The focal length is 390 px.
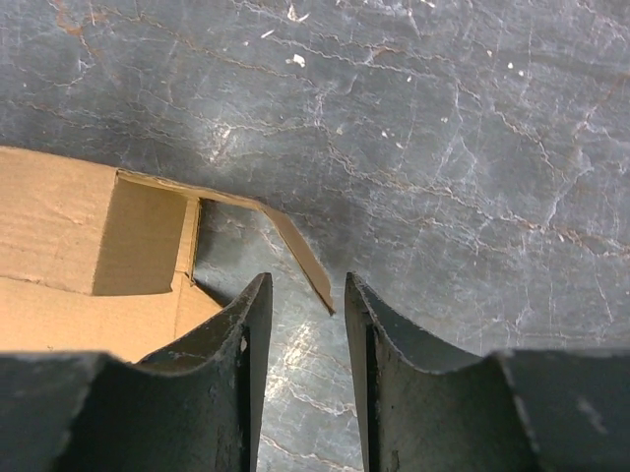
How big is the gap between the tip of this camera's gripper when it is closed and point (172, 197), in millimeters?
84

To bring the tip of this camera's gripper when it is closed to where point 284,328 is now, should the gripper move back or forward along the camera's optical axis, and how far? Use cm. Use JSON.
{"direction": "forward", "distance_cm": 9.3}

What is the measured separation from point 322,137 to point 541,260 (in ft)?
0.48

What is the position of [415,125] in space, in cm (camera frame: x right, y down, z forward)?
(5.8, -6.3, 21.8)

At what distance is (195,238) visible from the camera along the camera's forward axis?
0.23 m

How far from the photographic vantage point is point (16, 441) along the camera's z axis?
3.0cm

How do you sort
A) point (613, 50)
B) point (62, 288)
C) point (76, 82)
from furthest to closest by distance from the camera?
point (76, 82), point (613, 50), point (62, 288)

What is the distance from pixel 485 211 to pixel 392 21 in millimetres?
120

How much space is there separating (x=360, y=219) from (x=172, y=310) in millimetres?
131

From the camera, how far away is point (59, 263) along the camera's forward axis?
5.66 inches

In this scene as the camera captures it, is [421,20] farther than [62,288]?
Yes

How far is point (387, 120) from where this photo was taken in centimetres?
21.9

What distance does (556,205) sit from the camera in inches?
8.64

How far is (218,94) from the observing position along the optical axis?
0.734ft

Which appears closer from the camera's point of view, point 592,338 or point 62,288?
point 62,288

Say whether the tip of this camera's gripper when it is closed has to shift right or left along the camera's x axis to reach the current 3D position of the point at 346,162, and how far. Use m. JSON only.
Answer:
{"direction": "right", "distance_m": 0.021}

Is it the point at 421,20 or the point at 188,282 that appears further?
the point at 188,282

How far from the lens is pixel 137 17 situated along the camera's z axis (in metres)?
0.22

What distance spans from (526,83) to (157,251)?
0.702ft

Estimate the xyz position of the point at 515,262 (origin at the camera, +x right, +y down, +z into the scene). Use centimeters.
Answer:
(11.9, 1.5, 22.6)

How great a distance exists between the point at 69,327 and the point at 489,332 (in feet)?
0.88

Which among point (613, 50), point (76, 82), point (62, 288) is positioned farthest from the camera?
point (76, 82)

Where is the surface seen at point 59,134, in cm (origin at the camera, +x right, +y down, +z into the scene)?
(-15.6, -6.3, 23.4)

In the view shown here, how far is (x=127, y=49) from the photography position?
223 mm

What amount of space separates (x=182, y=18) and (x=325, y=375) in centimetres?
23.1

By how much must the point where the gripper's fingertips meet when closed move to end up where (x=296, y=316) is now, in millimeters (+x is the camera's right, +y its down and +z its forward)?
(-8, 31, 91)

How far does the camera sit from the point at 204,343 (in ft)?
0.27
